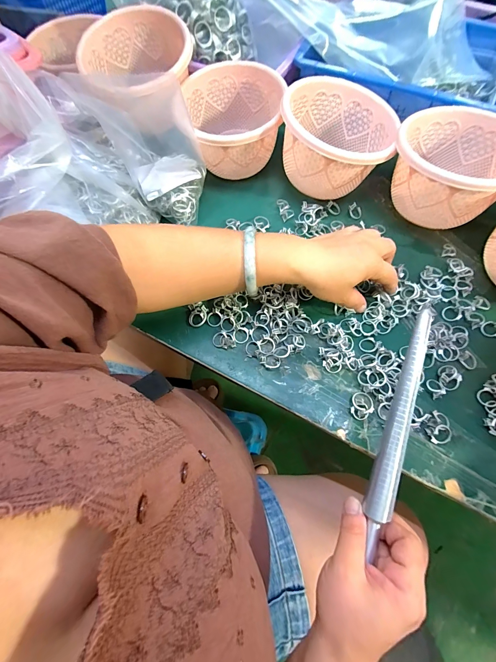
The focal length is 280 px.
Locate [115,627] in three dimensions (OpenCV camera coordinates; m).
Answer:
(-0.057, 0.127, 0.122)

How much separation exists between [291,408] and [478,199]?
1.013ft

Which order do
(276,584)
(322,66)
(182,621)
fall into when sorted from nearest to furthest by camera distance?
(182,621) → (276,584) → (322,66)

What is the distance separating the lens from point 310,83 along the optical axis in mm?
364

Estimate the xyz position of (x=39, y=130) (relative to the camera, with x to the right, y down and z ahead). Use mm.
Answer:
(-221, -213, 302)

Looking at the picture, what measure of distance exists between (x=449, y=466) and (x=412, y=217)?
293 mm

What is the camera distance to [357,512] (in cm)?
24.3

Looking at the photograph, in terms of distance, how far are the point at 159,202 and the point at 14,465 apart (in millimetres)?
347

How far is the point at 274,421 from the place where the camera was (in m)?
1.020

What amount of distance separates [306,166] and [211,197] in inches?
5.69

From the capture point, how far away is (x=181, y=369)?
560 millimetres

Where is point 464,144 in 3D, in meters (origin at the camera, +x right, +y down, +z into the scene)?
(0.285, -0.245, 0.374)

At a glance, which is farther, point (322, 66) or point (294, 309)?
point (322, 66)

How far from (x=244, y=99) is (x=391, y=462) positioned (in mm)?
511

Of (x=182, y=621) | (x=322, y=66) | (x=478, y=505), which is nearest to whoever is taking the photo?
(x=182, y=621)

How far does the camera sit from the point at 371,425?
29.6 cm

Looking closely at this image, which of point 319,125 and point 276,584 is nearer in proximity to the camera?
point 276,584

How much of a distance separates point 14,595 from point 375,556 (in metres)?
0.256

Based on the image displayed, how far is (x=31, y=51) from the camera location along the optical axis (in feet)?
1.076

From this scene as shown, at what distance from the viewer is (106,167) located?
0.372 m

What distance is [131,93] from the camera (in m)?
0.356

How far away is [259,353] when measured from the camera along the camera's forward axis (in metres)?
0.326

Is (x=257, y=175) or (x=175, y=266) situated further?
(x=257, y=175)
